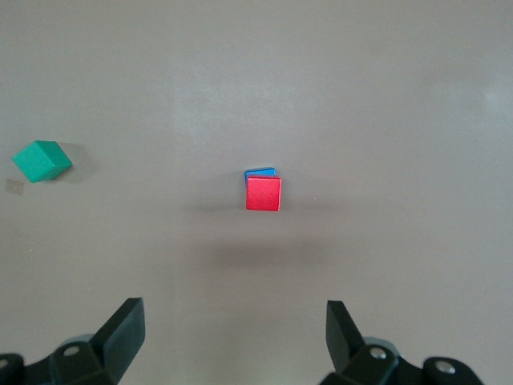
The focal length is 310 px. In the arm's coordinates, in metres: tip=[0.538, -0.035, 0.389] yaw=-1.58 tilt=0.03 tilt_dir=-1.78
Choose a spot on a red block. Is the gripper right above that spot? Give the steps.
Red block: pixel (263, 193)
Going straight down, the gripper lands at: (244, 200)
Error right in the image ≈ 0.028 m
Error up in the image ≈ 0.024 m
Image right, in the arm's axes = (cos(yaw), sin(yaw)) = (cos(-1.58), sin(-1.58)) = (-0.009, -1.000)
Image up, in the arm's axes = (-sin(yaw), cos(yaw)) = (1.000, -0.009)
Move = error right × image right + error up × image up = 0.028 × (-0.009, -1.000) + 0.024 × (1.000, -0.009) = (0.024, -0.028) m
Target = tip + move = (0.538, -0.035) + (0.024, -0.028) = (0.562, -0.063) m
Distance to move = √(0.024² + (-0.028)²) = 0.037 m
Lined up (within 0.02 m)? 0.037 ≥ 0.02, so no
